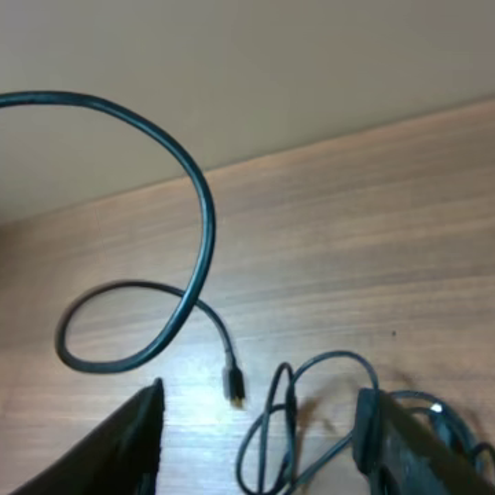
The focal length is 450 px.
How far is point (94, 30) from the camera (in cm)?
50.8
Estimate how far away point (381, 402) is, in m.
0.085
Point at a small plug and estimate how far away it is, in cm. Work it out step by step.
Position in the image: (234, 378)
Endpoints: (232, 365), (236, 407)
Apparent size = sqrt((236 - 232)**2 + (407 - 365)**2) = 42 px
Real size ~ 4.6 cm
Depth = focal length * real size / apparent size = 450 * 4.6 / 42 = 49.3 cm
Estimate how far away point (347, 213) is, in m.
0.542
